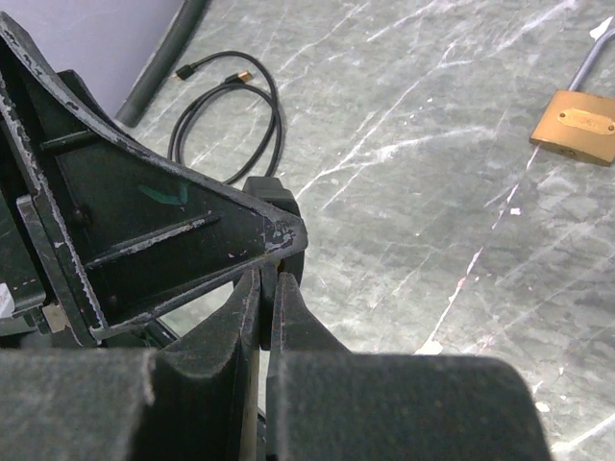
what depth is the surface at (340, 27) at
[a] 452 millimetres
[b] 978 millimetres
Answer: [a] 452 millimetres
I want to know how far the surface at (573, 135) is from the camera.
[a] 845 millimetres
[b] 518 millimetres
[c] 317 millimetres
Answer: [c] 317 millimetres
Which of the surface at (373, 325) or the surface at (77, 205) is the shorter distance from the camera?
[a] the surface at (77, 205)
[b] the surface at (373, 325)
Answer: [a] the surface at (77, 205)
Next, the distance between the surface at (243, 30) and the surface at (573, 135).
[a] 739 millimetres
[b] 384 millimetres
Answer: [b] 384 millimetres
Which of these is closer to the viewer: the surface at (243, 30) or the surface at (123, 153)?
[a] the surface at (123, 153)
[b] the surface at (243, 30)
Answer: [a] the surface at (123, 153)
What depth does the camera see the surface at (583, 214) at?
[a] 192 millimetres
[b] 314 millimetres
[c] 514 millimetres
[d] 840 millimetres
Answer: [b] 314 millimetres
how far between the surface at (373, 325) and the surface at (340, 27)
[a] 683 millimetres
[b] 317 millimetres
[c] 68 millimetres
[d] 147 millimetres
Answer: [b] 317 millimetres
